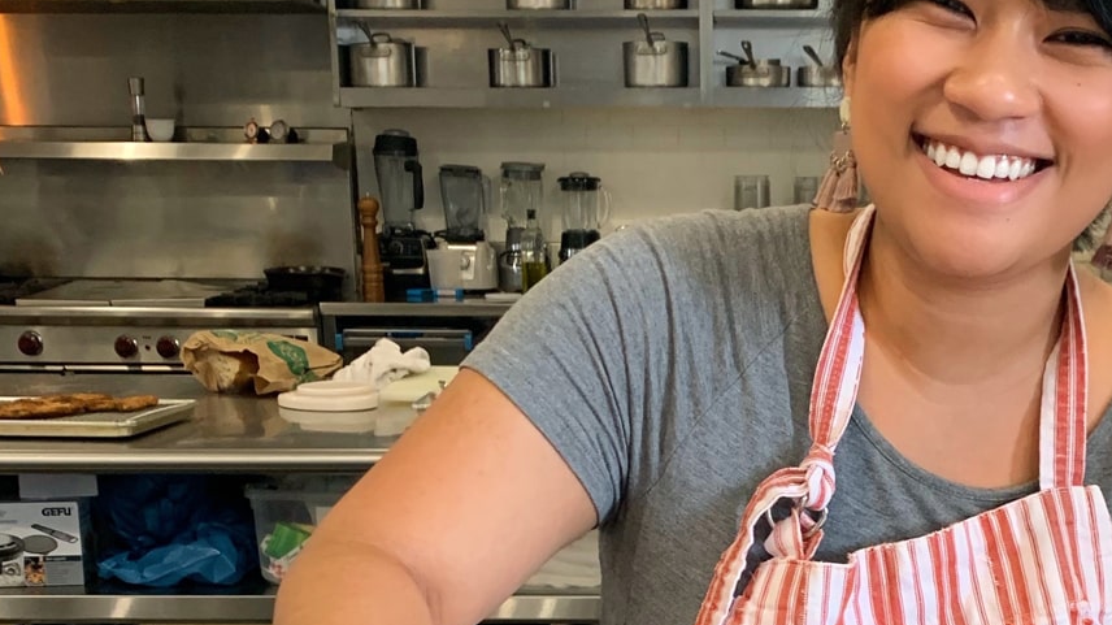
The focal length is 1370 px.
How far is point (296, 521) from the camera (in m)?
2.391
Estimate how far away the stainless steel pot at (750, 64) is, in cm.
469.5
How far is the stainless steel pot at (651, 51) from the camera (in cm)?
467.2
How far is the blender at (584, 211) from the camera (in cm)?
507.8
